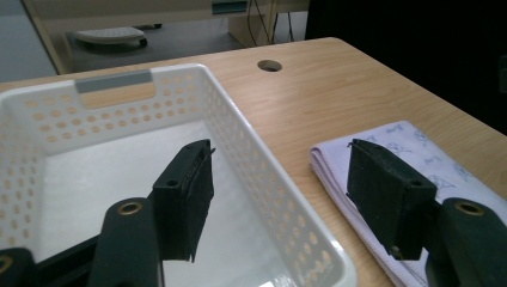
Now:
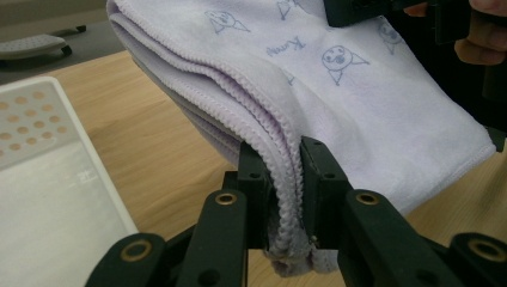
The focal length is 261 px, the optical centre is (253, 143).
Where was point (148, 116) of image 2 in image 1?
[256, 110]
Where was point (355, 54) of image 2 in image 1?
moved
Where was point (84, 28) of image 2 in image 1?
[160, 25]
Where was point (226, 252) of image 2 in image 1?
on the gripper
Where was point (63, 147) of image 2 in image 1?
[189, 123]
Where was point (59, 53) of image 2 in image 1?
[136, 44]
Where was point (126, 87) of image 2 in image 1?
[234, 83]
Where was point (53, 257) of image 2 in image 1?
hidden
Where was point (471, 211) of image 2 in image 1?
out of view
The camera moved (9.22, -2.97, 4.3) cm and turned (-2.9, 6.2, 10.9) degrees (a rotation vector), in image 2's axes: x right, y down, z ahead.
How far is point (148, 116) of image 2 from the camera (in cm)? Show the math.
Match in image 1: (256, 110)
Lens distortion: small
With the camera's turn undone = (256, 110) rotated by (2.9, -6.2, -10.9) degrees = (220, 99)
Shift in x = 220 - 148 = 72 px
Pixels from centre = 220 - 253 = -33 px
Depth = (focal length * move right - pixels from centre * move ahead) / shift = (261 * 9.22 - (-33) * 4.3) / 72 = (2406.42 - (-141.9)) / 72 = 2548.32 / 72 = 35.4 cm
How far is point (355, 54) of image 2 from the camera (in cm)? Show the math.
Match in image 1: it moved, so can't triangulate
Estimated depth ≈ 17.0 cm
